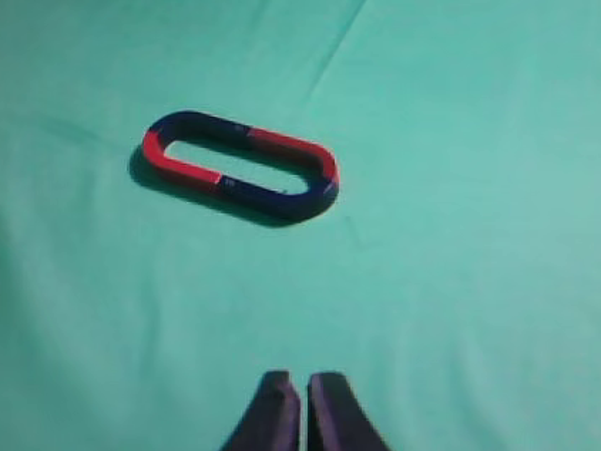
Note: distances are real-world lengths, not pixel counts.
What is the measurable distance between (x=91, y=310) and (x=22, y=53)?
0.31 metres

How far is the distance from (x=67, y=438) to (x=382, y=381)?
0.656 feet

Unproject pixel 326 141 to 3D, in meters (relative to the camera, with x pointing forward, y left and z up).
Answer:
(0.565, -0.021, 0.068)

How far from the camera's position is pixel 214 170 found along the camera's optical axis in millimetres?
554

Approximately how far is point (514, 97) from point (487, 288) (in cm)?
17.7

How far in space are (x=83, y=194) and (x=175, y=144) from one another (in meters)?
0.08

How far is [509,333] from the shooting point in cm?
45.6

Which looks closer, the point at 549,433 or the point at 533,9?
the point at 549,433

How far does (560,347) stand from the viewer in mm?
447

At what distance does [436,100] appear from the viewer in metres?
0.57

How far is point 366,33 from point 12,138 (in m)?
0.32

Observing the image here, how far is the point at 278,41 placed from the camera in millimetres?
634

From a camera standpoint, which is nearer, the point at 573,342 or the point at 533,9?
the point at 573,342

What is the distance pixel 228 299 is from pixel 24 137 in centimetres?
25.1

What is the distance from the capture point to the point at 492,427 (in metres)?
0.43

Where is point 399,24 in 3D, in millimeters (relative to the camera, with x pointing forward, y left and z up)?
(627, -89, 181)

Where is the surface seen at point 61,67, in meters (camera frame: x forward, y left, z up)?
(0.648, 0.221, 0.146)

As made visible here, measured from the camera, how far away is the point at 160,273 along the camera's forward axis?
1.670 ft

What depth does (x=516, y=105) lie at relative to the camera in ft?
1.83

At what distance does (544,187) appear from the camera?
51.4 centimetres
